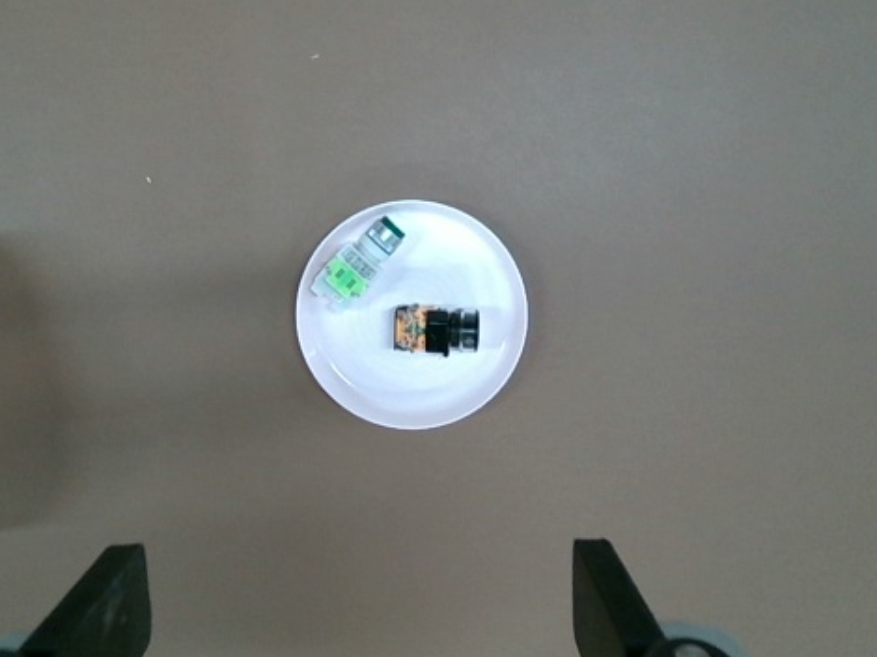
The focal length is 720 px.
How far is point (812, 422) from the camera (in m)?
0.59
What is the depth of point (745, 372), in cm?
59.2
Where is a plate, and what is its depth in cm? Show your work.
Position in the image: (450, 262)
Endpoints: (297, 314), (527, 314)
Size in the image = 527 - 297 = 230 px
Actual size: about 18.5 cm
Distance = focal length * actual size / size in the image = 720 * 18.5 / 230 = 57.9 cm
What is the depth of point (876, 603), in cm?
61.1
